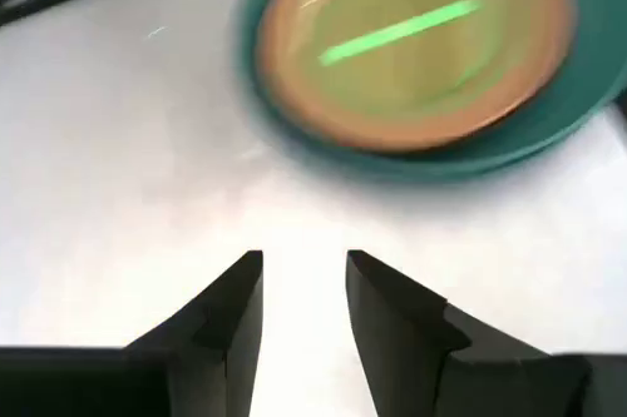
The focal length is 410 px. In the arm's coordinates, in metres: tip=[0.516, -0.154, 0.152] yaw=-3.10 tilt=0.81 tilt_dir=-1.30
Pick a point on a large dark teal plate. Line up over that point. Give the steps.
Large dark teal plate: at (617, 20)
Going straight down, the gripper lands at: (343, 330)
Offset right in the picture ≈ 0.170 m
Offset up in the picture ≈ 0.156 m
Picture right, in the arm's axes = (cos(yaw), sin(yaw)) = (cos(-3.10), sin(-3.10)) = (-0.999, -0.042)
Picture up, in the arm's axes = (-sin(yaw), cos(yaw)) = (0.042, -0.999)
Move = offset right × picture right + offset up × picture up = 0.170 × (-0.999, -0.042) + 0.156 × (0.042, -0.999) = (-0.163, -0.163) m
Goal = tip + move = (0.516, -0.154) + (-0.163, -0.163) = (0.353, -0.317) m
Length of the move = √((-0.163)² + (-0.163)²) = 0.231 m
Lined up before the move (within 0.02 m)? 0.231 ≥ 0.02, so no
